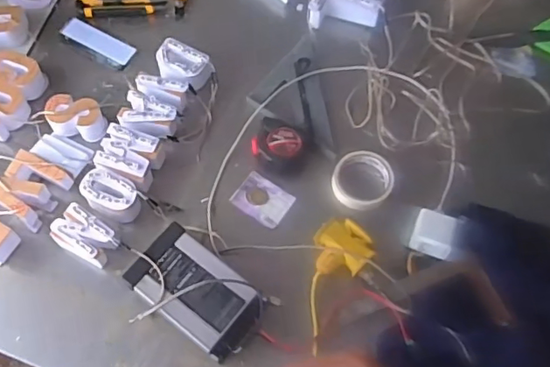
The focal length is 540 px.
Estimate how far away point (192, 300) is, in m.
0.739
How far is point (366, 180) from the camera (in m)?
0.825
